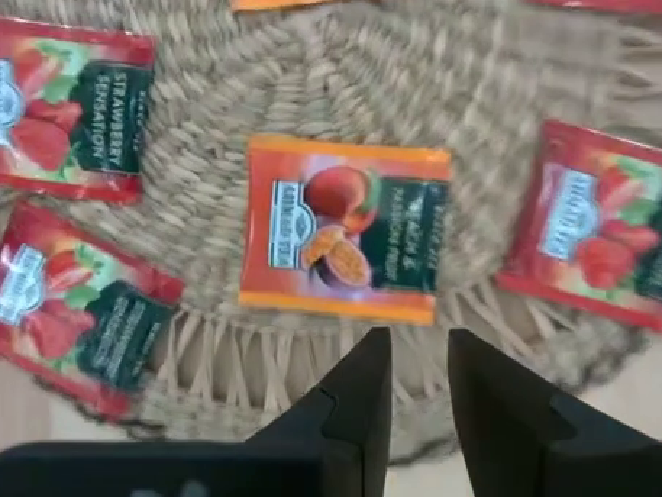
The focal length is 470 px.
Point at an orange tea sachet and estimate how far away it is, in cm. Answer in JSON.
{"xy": [346, 200], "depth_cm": 18.4}
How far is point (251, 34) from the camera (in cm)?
18.5
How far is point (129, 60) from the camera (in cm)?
18.7
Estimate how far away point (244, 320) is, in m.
0.188
